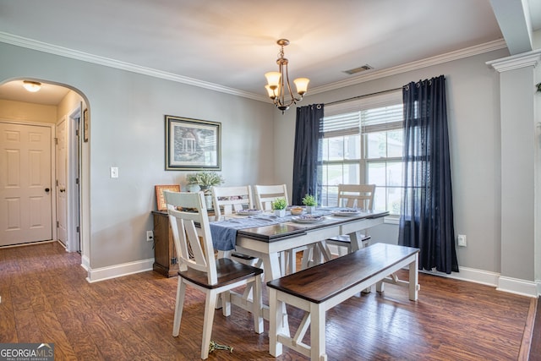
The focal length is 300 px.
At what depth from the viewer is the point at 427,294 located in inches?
112

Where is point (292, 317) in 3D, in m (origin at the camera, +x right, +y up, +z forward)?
(0.18, -1.10, 2.42)

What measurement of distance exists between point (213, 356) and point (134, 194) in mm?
2320

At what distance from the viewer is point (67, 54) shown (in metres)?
3.11

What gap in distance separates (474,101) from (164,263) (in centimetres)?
384

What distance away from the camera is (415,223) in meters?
3.45

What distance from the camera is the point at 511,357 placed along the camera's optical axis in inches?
73.1

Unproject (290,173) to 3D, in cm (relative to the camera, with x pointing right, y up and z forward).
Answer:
(33, 11, 494)

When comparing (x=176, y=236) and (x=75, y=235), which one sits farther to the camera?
(x=75, y=235)

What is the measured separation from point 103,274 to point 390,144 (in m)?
3.72

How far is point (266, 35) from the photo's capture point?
277 centimetres

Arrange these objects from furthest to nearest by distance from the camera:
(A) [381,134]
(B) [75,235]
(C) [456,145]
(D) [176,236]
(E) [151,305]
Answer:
(B) [75,235], (A) [381,134], (C) [456,145], (E) [151,305], (D) [176,236]

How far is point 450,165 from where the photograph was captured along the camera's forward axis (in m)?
3.24

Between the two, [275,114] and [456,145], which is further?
[275,114]

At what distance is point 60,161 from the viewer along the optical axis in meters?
5.12

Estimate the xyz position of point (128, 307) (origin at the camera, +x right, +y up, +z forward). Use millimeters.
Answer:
(-1241, -1104, 2621)

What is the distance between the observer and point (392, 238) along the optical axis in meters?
3.74

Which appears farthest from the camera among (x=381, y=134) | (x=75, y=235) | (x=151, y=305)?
(x=75, y=235)

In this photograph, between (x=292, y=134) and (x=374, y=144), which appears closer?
(x=374, y=144)

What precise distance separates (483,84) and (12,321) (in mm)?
4764

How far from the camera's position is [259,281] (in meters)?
2.11

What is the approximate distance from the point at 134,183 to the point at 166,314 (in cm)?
172

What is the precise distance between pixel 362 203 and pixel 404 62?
172 centimetres
